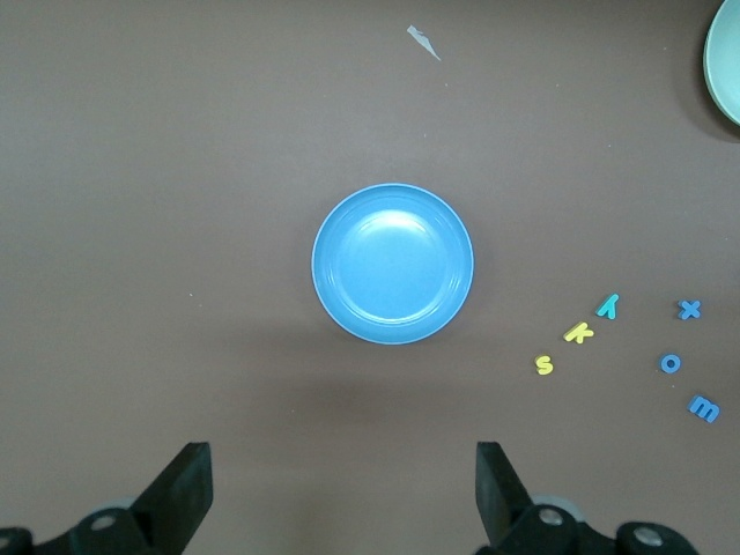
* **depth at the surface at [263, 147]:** 555 mm
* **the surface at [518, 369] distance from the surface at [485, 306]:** 95 mm
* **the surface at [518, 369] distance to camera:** 587 mm
